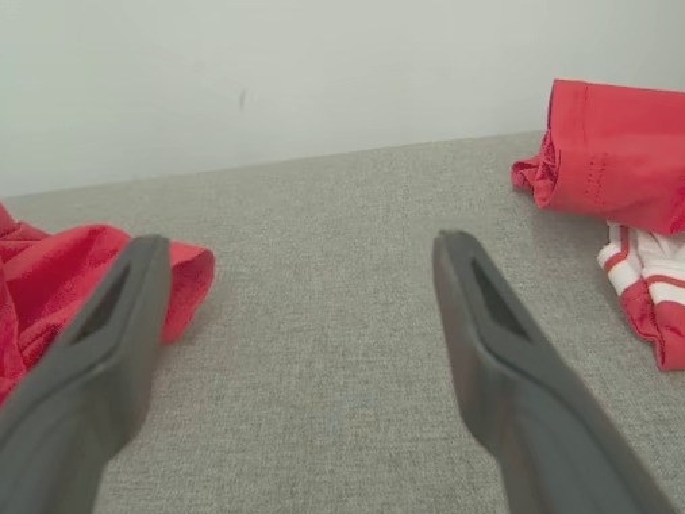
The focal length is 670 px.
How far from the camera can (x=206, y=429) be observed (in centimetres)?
23.3

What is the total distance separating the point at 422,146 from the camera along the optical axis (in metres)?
0.429

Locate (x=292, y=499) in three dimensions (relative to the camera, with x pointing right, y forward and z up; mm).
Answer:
(-15, 207, -75)

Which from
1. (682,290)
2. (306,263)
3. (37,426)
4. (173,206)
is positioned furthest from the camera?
(173,206)

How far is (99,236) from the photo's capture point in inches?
10.71

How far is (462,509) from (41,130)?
0.546m

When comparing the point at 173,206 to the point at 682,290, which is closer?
the point at 682,290

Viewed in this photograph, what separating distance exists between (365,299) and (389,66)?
33.5 cm

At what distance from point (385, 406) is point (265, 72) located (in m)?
0.406

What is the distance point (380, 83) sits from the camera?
0.569 meters

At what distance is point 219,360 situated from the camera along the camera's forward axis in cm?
26.2

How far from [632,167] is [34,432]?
24.7 cm

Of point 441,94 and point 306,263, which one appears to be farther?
point 441,94

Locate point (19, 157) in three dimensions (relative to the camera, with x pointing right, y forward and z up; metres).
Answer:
(-0.304, 0.614, 0.095)

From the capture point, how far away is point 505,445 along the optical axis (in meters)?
0.082

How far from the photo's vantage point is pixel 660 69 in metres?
0.554

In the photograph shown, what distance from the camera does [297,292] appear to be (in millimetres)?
294

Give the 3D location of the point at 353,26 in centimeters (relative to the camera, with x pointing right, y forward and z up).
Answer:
(1.0, 54.6, 19.3)

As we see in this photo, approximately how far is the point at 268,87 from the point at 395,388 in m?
0.399

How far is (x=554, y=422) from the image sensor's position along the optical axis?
76 mm

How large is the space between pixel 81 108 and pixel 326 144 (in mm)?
224

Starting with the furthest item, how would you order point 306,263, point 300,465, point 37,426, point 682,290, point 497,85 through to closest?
point 497,85, point 306,263, point 682,290, point 300,465, point 37,426
